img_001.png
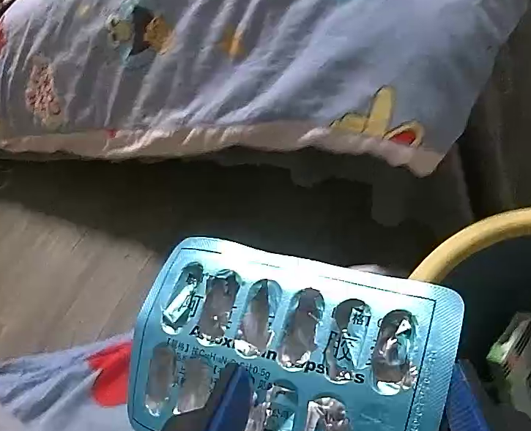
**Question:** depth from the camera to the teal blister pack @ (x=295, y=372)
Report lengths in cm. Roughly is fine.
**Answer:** 12cm

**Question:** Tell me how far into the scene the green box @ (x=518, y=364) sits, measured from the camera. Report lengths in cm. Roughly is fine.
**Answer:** 36cm

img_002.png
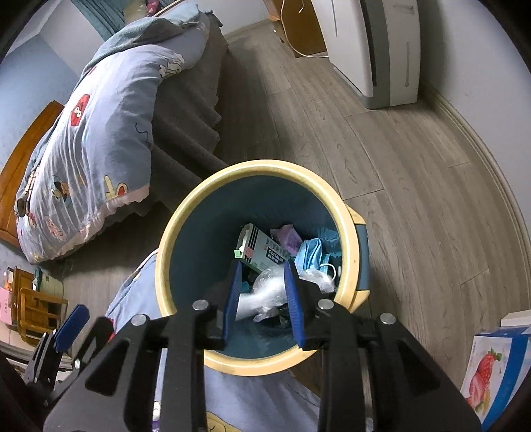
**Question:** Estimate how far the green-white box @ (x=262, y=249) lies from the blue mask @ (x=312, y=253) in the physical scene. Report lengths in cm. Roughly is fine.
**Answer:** 9cm

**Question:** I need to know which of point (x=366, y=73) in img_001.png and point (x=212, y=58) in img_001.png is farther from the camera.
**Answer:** point (x=212, y=58) in img_001.png

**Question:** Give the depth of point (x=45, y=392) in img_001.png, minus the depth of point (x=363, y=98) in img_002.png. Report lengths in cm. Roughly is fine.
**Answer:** -18cm

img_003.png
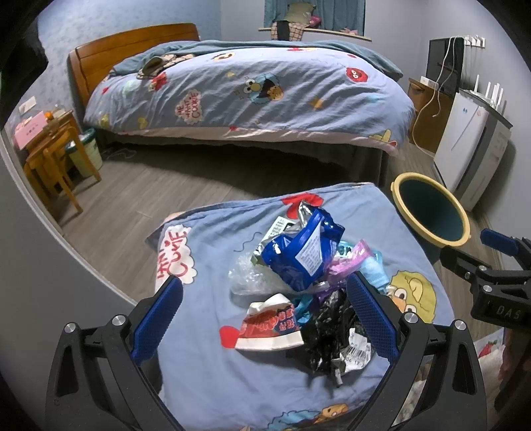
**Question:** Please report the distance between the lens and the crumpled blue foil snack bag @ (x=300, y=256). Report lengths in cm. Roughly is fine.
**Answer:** 25cm

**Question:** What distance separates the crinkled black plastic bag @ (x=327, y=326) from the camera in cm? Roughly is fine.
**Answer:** 22cm

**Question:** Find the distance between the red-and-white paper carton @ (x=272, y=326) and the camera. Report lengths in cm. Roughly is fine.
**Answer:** 24cm

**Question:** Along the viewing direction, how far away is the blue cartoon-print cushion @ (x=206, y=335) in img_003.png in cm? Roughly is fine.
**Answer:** 26cm

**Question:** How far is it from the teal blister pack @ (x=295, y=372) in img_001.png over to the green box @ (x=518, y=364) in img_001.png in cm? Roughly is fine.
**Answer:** 35cm

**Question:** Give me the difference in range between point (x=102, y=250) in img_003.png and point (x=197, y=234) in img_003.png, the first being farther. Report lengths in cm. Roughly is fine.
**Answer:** 26cm

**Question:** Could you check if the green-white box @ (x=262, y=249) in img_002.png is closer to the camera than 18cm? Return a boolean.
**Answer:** false

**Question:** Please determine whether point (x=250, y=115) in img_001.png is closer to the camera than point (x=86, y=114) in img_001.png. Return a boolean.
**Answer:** true

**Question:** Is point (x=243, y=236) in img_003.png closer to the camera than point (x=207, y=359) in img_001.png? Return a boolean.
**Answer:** false

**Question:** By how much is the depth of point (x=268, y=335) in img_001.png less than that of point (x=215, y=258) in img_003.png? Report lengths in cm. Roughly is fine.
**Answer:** 22cm

